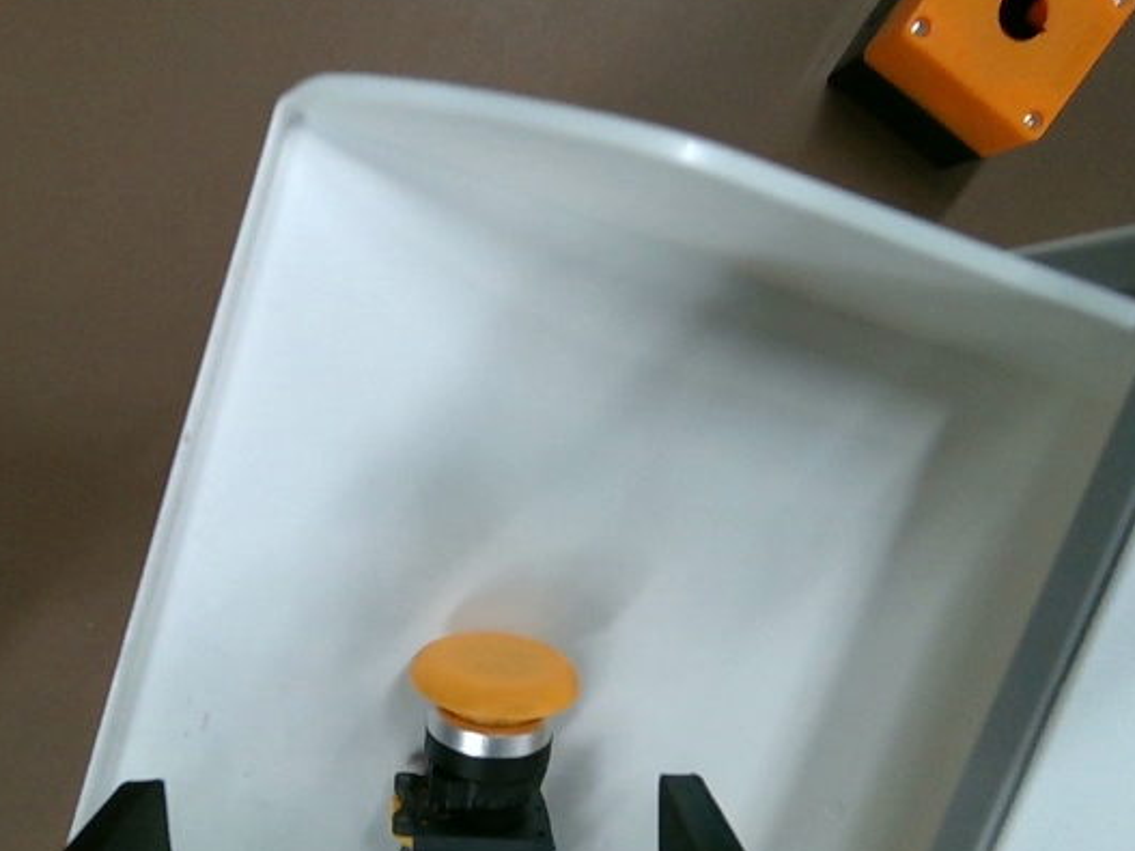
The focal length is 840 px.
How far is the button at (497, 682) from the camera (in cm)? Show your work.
Real size ≈ 3.7 cm
Edges: (412, 682), (580, 682)
Size in the image = 580 - 412 = 168 px
Depth = focal length × real size / size in the image = 840 × 3.7 / 168 = 18.5 cm
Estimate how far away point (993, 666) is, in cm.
16.2
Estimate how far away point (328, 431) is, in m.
0.20
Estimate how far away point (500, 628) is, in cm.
20.8
